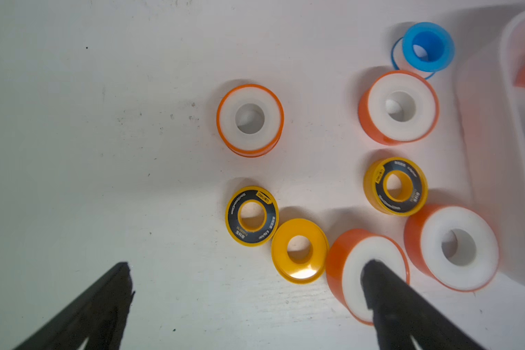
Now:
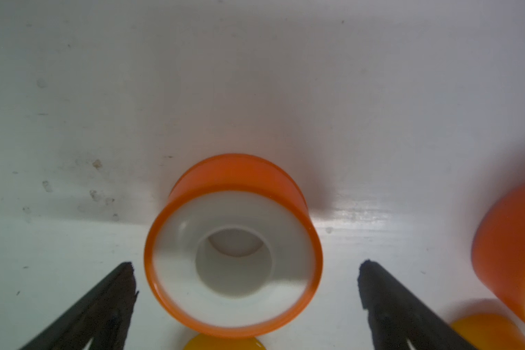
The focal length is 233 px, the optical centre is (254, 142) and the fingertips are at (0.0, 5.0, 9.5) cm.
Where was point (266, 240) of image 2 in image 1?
[262, 108]
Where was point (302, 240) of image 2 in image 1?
[275, 104]
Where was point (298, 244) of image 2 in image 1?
[274, 107]
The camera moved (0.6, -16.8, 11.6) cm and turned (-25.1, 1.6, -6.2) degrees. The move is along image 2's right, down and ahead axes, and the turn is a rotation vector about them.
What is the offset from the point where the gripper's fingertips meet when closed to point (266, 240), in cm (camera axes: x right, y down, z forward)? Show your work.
Match in image 1: (262, 108)
Lens distortion: small
Corrected for the turn = (262, 108) rotated by (25.1, -1.6, 6.2) degrees = (267, -10)
Parallax in y = -10 - 240 = -250 px
Pixels from centre = -10 - 142 = -152 px
Depth = (focal length * move down - pixels from centre * move ahead) / parallax = (233 * (-16.8) - (-152) * 11.6) / (-250) = (-3914.4 - (-1763.2)) / (-250) = -2151.2 / (-250) = 8.6 cm
Right of the camera: about 0.4 cm
Down from the camera: about 3.4 cm
From the fingertips = (right, down, depth) - fingertips = (0.4, 3.4, 8.6) - (0.0, 5.0, 9.5) = (0.4, -1.6, -0.9) cm
Would closing now pinch that exact spot? no
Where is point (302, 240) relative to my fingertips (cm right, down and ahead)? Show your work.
Match in image 1: (275, 104)
Lens distortion: small
Corrected for the turn = (275, 104) rotated by (25.1, -1.6, 6.2) degrees = (283, -14)
Parallax in y = -14 - 240 = -254 px
Pixels from centre = -14 - 142 = -156 px
Depth = (focal length * move down - pixels from centre * move ahead) / parallax = (233 * (-16.8) - (-156) * 11.6) / (-254) = (-3914.4 - (-1809.6)) / (-254) = -2104.8 / (-254) = 8.3 cm
Right of the camera: about 1.7 cm
Down from the camera: about 3.3 cm
From the fingertips = (right, down, depth) - fingertips = (1.7, 3.3, 8.3) - (0.0, 5.0, 9.5) = (1.7, -1.7, -1.2) cm
Would closing now pinch that exact spot? no
